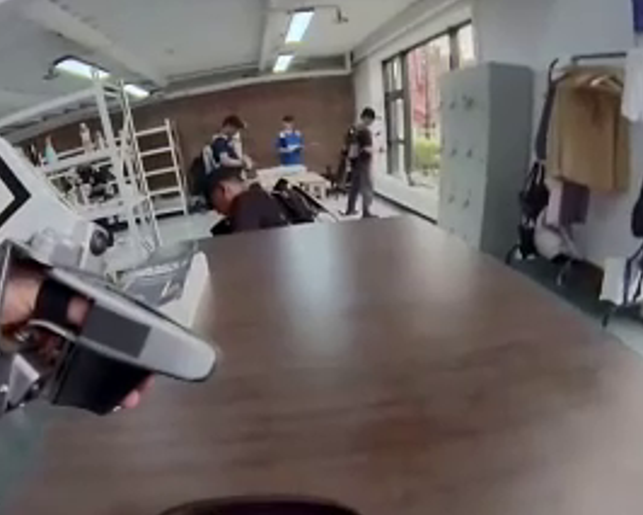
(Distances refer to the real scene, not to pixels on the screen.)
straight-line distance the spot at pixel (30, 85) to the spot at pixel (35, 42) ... 151 cm
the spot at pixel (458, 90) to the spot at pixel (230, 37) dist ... 315 cm
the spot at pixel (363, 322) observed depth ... 54 cm
